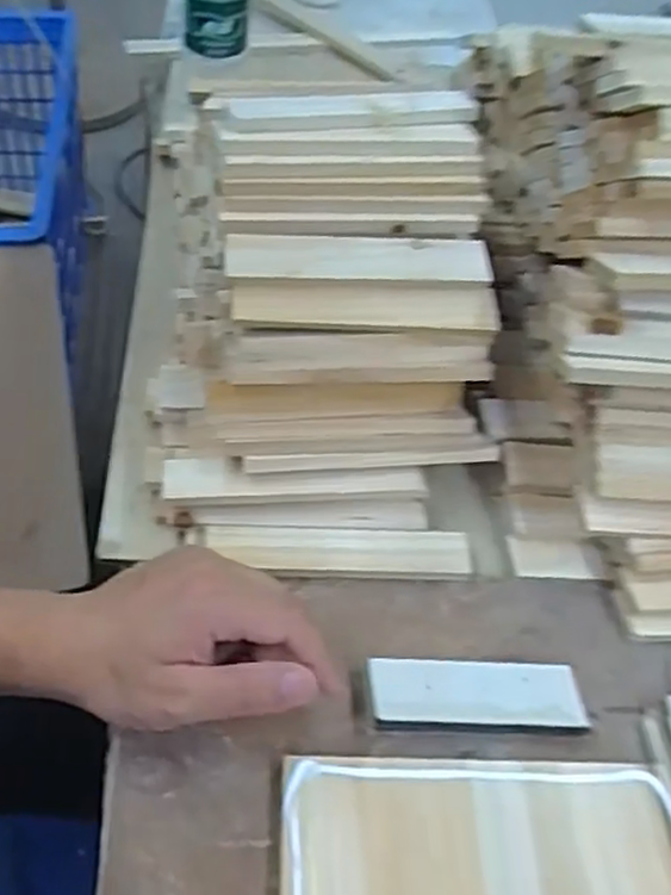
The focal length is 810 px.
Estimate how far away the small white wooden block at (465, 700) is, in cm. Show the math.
Edge pixels: (367, 693), (582, 700)
Real size ≈ 11.3 cm
Size in pixels = √((582 - 367)² + (700 - 693)²) = 215 px
Depth = focal length · real size / size in pixels = 810 · 11.3 / 215 = 42.6 cm
